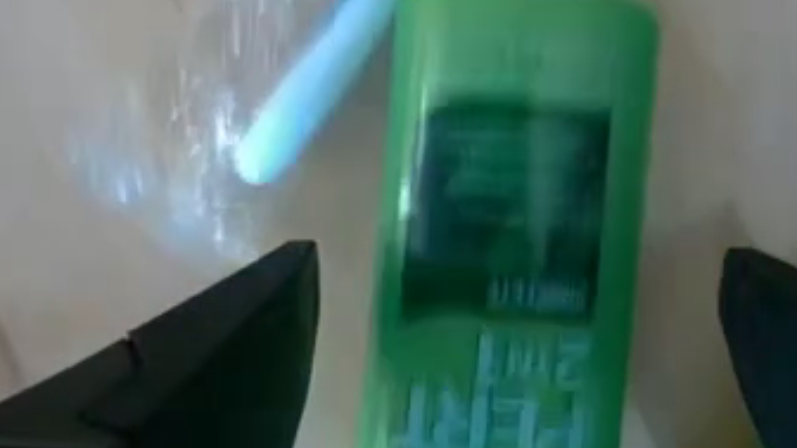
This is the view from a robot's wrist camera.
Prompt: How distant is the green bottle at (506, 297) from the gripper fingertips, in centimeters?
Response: Looks like 1.6 cm.

